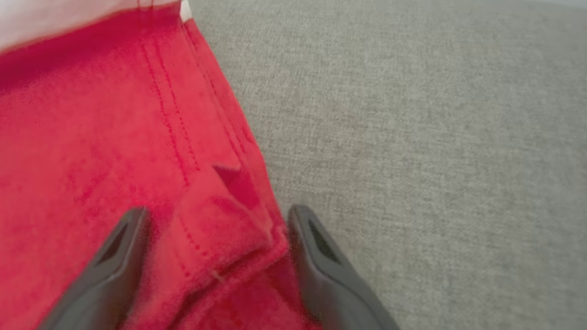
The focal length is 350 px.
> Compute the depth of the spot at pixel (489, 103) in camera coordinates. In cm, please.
14.2 centimeters.
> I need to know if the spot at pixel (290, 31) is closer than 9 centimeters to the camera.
Nope.
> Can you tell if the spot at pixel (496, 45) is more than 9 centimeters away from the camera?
Yep.
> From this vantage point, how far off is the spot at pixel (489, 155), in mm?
126 millimeters.
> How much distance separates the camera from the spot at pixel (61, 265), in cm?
9.3 centimeters.
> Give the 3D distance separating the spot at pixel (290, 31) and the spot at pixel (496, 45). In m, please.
0.086 meters.
